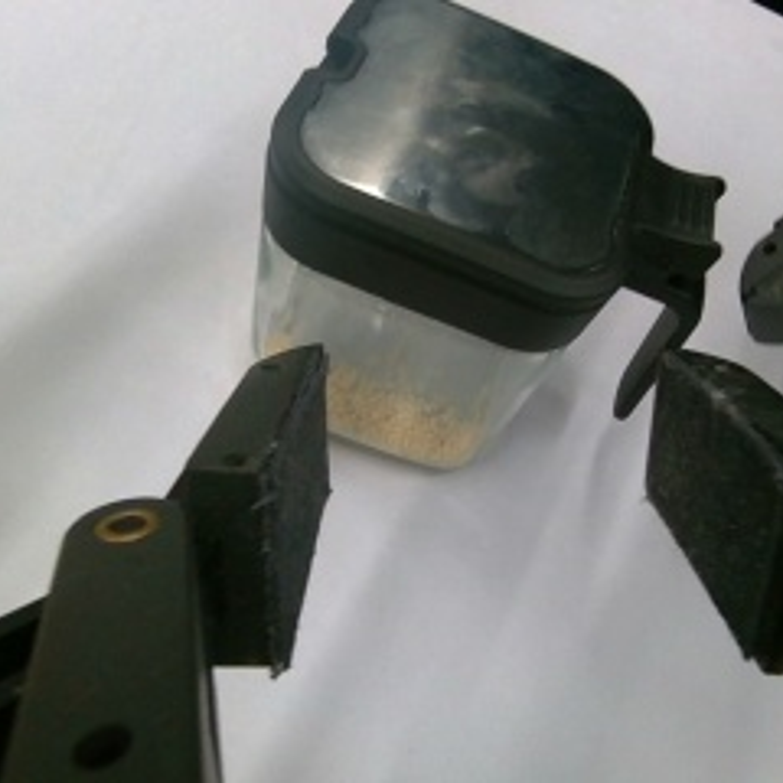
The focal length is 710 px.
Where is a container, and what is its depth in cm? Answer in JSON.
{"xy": [474, 203], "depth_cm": 13.4}
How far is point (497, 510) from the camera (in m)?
0.201
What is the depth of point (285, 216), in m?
0.134
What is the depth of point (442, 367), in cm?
15.6
